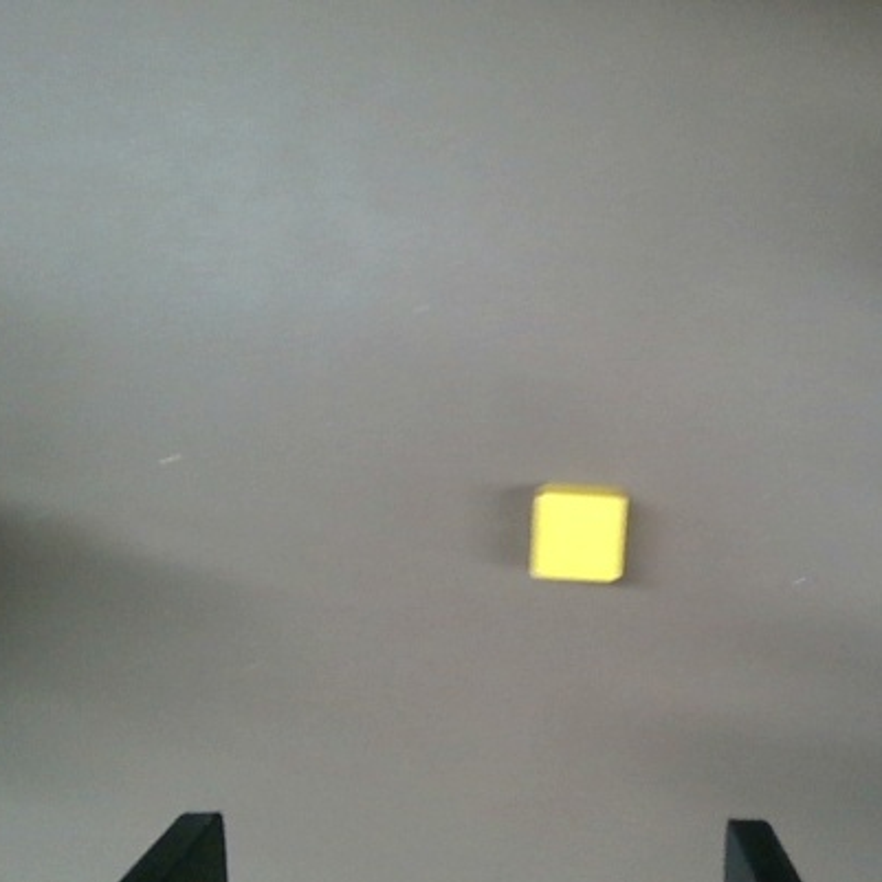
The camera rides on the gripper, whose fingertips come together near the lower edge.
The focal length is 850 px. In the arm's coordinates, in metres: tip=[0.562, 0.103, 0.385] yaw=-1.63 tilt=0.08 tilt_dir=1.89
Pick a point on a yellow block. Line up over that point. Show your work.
Yellow block: pixel (581, 522)
Spot straight below the gripper: (559, 545)
Offset right in the image ≈ 0.013 m
Offset up in the image ≈ 0.014 m
Image right, in the arm's axes = (cos(yaw), sin(yaw)) = (cos(-1.63), sin(-1.63)) = (-0.059, -0.998)
Image up, in the arm's axes = (-sin(yaw), cos(yaw)) = (0.998, -0.059)
Move = offset right · image right + offset up · image up = 0.013 · (-0.059, -0.998) + 0.014 · (0.998, -0.059) = (0.013, -0.014) m
New position = tip + move = (0.562, 0.103) + (0.013, -0.014) = (0.575, 0.089) m
Length of the move = √(0.013² + (-0.014)²) = 0.019 m
Lined up before moving (within 0.02 m)? 0.019 < 0.02, so yes
